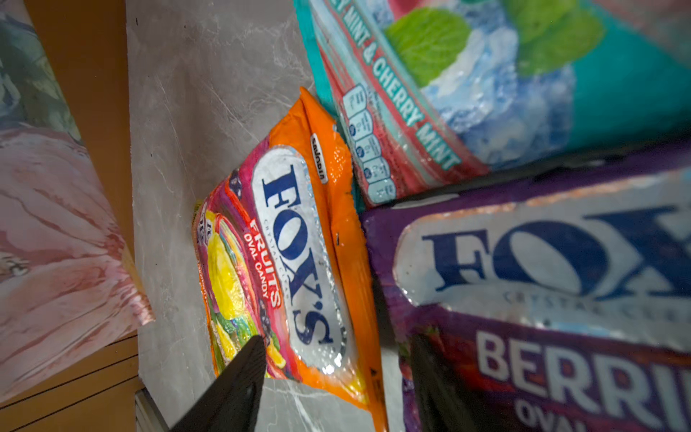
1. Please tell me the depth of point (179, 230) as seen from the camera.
287 mm, roughly.
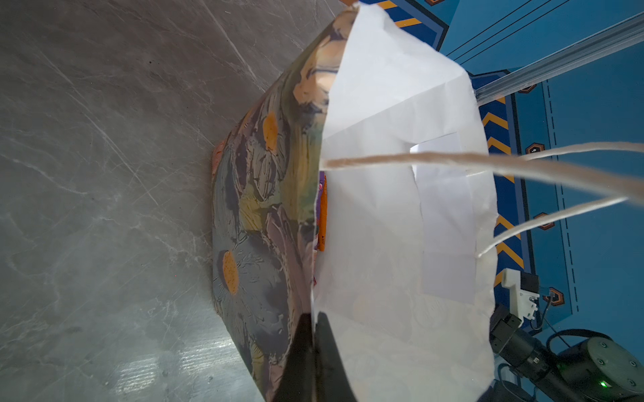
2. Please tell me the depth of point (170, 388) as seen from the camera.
271 mm, roughly.
